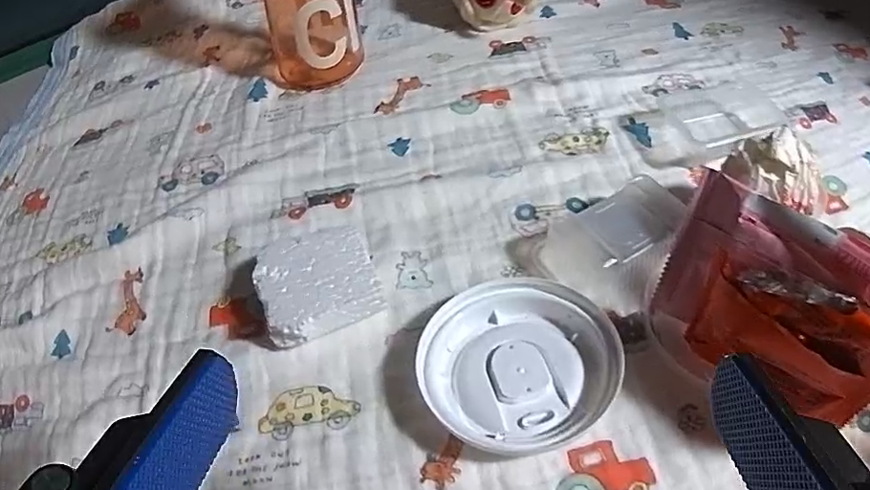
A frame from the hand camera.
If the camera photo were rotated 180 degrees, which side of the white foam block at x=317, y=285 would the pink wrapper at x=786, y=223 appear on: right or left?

Left.

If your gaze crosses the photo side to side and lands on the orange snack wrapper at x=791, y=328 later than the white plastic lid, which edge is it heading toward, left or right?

Right.

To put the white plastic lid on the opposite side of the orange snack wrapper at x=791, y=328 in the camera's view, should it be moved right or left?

Right.

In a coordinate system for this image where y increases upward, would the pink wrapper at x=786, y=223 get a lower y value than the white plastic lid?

No.

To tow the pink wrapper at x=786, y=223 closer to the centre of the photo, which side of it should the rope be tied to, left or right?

Left.

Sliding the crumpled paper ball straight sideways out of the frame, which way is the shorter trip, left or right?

Right.

